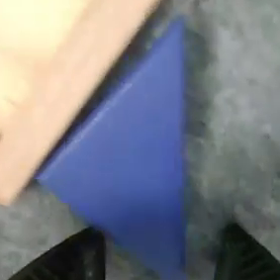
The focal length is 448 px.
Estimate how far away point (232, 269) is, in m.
0.104
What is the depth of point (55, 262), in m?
0.104
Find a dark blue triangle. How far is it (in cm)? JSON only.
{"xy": [134, 172], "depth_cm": 10.3}
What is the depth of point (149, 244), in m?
0.111
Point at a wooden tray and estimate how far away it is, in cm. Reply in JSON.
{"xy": [80, 63], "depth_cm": 9.2}
